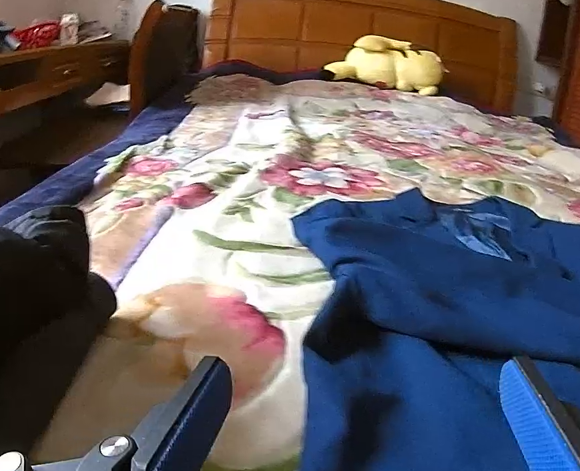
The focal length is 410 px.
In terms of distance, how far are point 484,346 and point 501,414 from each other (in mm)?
65

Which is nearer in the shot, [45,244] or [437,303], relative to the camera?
[45,244]

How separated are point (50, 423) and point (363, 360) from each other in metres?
0.22

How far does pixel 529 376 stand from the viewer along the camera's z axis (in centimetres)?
8.3

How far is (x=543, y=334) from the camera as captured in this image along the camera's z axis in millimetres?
279

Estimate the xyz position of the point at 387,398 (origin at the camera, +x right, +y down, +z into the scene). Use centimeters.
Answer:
(6.0, 10.4, 24.3)

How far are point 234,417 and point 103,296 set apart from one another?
5.61 inches

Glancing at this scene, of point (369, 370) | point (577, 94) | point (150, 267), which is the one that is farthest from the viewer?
point (577, 94)

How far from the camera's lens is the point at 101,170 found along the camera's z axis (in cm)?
63.0

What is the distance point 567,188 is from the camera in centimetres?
73.4

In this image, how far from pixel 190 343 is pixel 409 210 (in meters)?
0.34

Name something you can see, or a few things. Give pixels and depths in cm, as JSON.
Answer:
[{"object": "wooden headboard", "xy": [362, 24], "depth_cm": 160.2}, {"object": "yellow plush toy", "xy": [392, 64], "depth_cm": 143.8}, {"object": "floral bedspread", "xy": [269, 184], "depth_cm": 61.2}, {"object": "large navy blue coat", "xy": [482, 317], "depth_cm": 29.7}]

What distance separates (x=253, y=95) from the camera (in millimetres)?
1318

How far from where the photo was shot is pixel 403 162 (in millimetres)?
787

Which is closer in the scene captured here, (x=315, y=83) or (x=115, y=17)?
(x=315, y=83)

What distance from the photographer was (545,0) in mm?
1510

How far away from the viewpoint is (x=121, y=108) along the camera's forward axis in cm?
132.0

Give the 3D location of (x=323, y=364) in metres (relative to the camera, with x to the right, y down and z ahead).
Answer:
(0.020, 0.083, 0.257)
